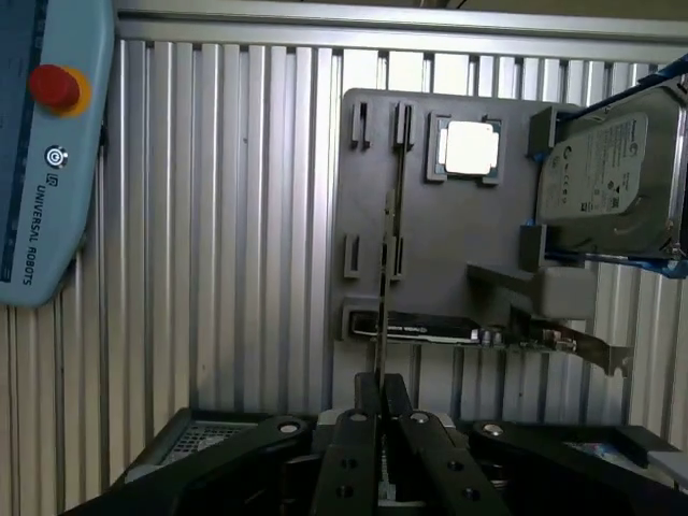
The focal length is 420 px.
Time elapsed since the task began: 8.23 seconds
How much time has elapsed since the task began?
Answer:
8.23 seconds
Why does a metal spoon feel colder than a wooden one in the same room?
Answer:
Metal conducts heat away from your hand faster than wood does.
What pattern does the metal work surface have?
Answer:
It has parallel ridges and grooves running along it.
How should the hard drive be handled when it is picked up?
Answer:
Gently, by its edges, without dropping it.
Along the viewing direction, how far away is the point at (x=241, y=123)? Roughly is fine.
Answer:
367 mm.
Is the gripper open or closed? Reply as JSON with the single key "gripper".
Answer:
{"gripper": "closed"}
